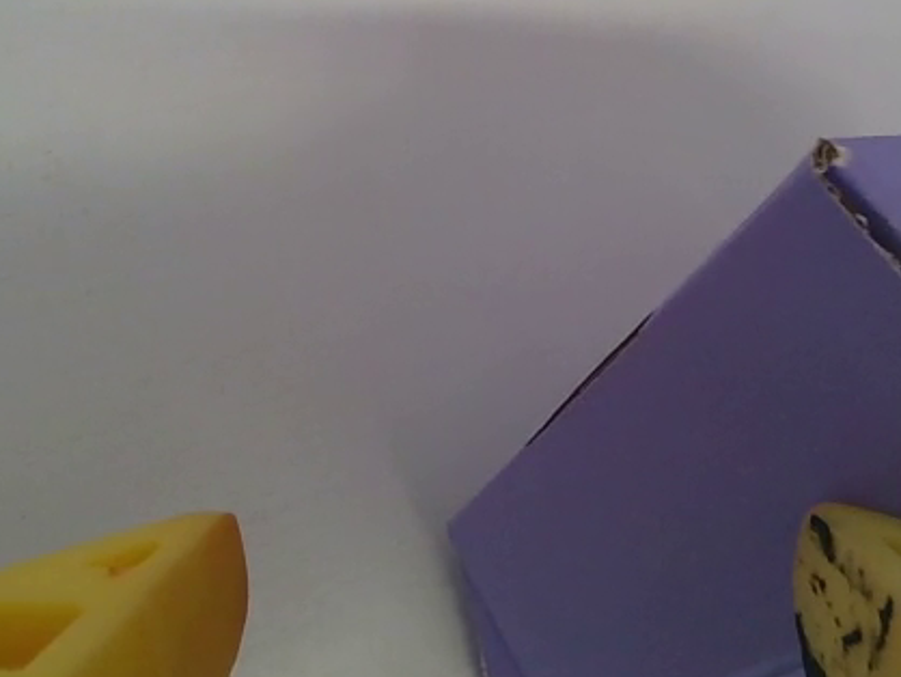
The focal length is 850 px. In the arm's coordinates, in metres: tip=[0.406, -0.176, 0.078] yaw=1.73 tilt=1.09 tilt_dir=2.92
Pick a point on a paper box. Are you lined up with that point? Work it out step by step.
Paper box: at (798, 434)
Going straight down, the gripper lands at: (302, 602)
Offset right in the picture ≈ 0.022 m
Offset up in the picture ≈ 0.012 m
Picture right, in the arm's axes = (cos(yaw), sin(yaw)) = (cos(1.73), sin(1.73)) = (-0.159, 0.987)
Picture up, in the arm's axes = (-sin(yaw), cos(yaw)) = (-0.987, -0.159)
Move = offset right × picture right + offset up × picture up = 0.022 × (-0.159, 0.987) + 0.012 × (-0.987, -0.159) = (-0.015, 0.020) m
Goal = tip + move = (0.406, -0.176) + (-0.015, 0.020) = (0.391, -0.156) m
Length of the move = √((-0.015)² + 0.020²) = 0.025 m
Lined up (within 0.02 m)? 0.025 ≥ 0.02, so no
